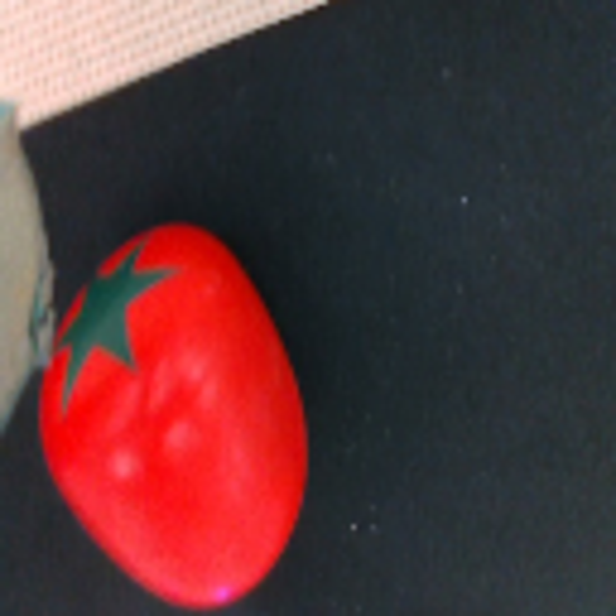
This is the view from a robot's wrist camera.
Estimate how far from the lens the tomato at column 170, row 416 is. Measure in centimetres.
Roughly 11.3 cm.
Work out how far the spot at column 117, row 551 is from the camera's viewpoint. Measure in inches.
It's about 4.8 in away.
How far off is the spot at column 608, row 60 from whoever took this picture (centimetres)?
The depth is 11.5 cm.
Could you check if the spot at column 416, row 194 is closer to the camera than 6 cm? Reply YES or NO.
NO.
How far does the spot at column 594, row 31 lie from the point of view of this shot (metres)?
Around 0.113 m.
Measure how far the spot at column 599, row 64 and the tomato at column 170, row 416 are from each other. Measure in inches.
Just about 3.8 in.
